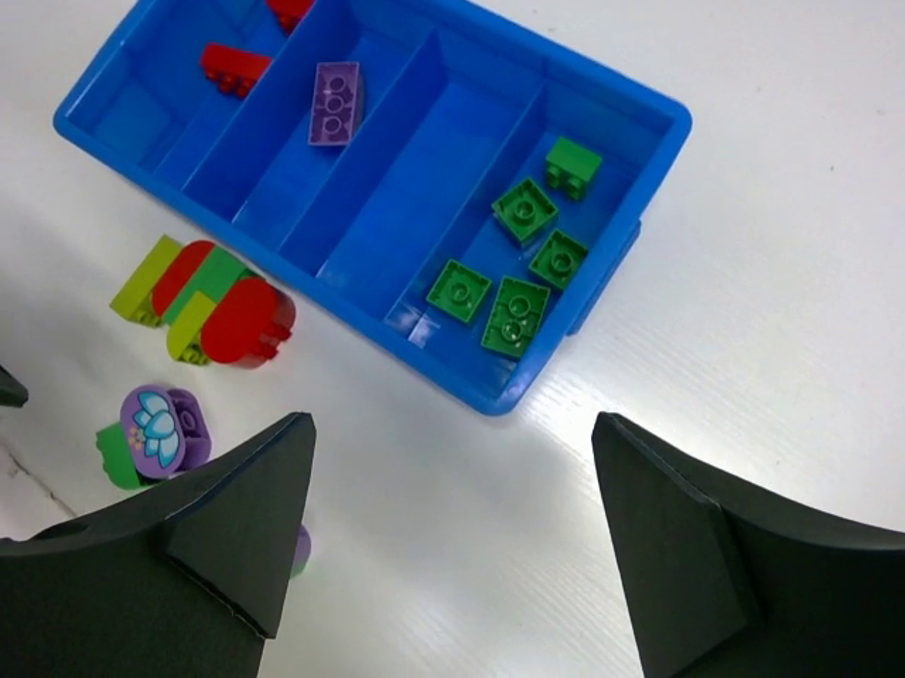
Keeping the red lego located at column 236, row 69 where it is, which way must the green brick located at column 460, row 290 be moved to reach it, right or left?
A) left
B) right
A

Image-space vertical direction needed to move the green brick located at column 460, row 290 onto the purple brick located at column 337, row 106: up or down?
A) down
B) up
B

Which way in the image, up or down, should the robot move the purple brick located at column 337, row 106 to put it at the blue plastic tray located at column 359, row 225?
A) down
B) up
A

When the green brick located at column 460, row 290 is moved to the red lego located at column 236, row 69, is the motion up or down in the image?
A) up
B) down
A

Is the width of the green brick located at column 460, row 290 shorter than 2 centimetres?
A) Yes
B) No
B

